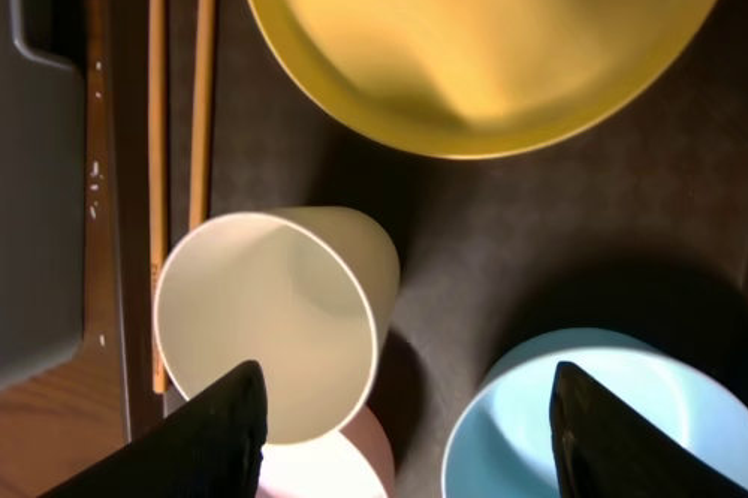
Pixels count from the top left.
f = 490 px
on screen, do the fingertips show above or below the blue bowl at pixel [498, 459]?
Above
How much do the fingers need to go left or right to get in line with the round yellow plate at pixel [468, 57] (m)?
Right: 0.027 m
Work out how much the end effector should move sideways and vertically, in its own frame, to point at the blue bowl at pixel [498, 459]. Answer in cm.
Right: 4.4 cm, down: 11.9 cm
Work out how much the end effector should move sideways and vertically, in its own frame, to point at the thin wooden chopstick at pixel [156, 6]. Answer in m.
Left: 0.116 m, up: 0.071 m
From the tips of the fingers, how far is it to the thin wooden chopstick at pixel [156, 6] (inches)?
8.7 in
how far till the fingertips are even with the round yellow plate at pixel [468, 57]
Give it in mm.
141 mm
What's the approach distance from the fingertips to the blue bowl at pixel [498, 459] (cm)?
8.7 cm
